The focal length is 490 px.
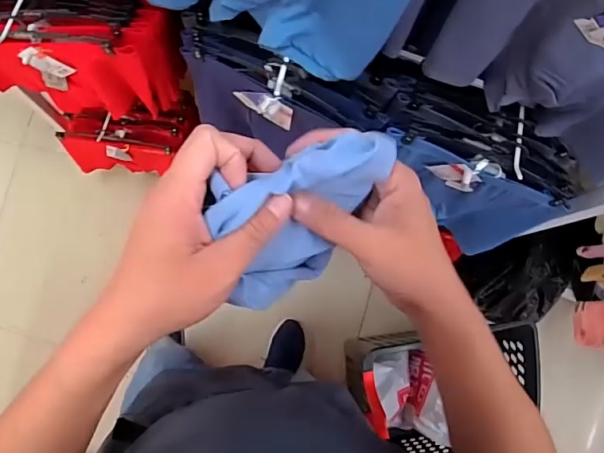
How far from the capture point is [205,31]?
25.00 inches

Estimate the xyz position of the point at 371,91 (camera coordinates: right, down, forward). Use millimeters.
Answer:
(106, -190, 681)

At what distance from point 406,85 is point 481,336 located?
42.7cm

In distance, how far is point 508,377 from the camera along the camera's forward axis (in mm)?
322

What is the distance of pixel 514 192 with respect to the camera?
0.703m

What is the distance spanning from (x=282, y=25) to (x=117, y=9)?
0.252m

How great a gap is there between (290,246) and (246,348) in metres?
1.093

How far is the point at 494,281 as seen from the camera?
1.322m

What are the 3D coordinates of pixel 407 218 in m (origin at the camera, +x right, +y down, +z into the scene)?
(0.068, -0.006, 0.310)

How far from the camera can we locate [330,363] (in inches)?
55.95

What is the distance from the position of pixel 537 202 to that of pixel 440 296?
0.488 meters

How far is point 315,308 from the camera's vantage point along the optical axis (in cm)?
141.6

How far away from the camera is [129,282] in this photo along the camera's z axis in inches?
10.45

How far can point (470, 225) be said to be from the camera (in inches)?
35.59

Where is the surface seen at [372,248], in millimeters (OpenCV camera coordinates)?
(44, 13, 306)

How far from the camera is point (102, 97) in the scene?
769mm
